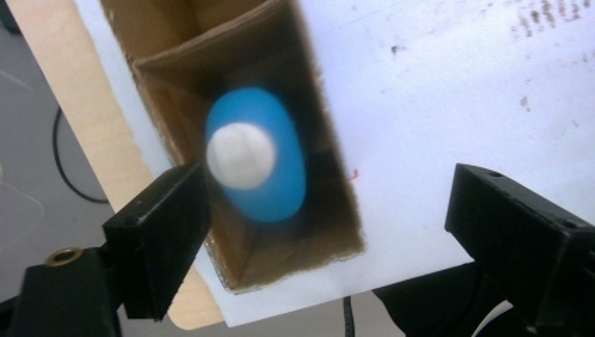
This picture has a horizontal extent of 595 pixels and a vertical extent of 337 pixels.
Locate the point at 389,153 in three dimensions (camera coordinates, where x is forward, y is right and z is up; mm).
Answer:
(332, 100, 16)

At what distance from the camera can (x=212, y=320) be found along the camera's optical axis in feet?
1.339

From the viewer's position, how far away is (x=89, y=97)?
36.3 cm

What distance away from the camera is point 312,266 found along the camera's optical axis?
0.189 m

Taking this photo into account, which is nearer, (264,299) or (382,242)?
(382,242)

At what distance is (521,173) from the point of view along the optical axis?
327 millimetres

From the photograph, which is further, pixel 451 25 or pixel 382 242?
pixel 382 242

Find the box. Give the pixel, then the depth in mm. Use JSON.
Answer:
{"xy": [174, 63], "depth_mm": 186}

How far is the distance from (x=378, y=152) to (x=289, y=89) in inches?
4.60

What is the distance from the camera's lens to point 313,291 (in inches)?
14.90

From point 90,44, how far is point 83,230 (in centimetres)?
110.4

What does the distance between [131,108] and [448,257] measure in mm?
408

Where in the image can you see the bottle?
(260, 164)

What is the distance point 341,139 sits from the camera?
1.090ft

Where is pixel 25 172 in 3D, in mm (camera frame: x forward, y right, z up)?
(1152, -1037, -12)

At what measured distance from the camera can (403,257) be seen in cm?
36.0

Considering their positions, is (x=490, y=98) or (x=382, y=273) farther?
(x=382, y=273)

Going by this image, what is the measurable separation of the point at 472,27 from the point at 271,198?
0.273 m

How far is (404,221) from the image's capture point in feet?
1.144
